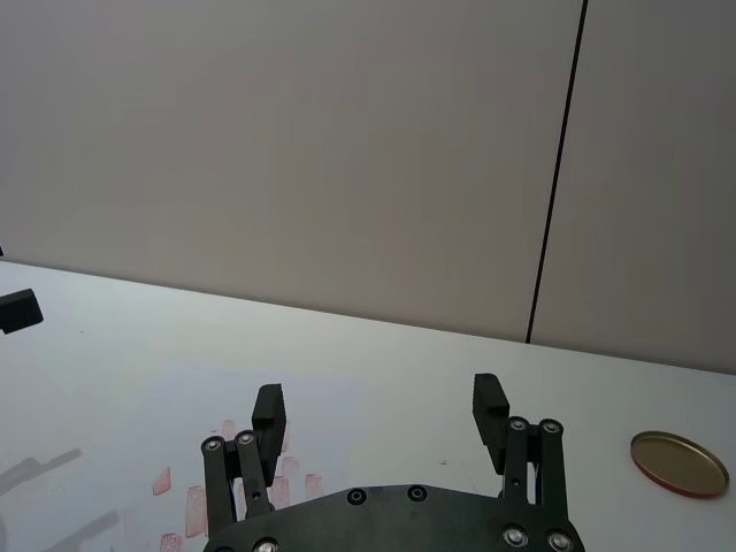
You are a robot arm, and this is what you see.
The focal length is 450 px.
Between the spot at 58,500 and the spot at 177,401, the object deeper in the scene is the spot at 177,401.
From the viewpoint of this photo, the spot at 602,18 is 41 centimetres away.
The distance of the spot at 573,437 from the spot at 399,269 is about 26 centimetres.
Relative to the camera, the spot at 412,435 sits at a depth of 40 centimetres.
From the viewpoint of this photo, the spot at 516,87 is 45 centimetres away.
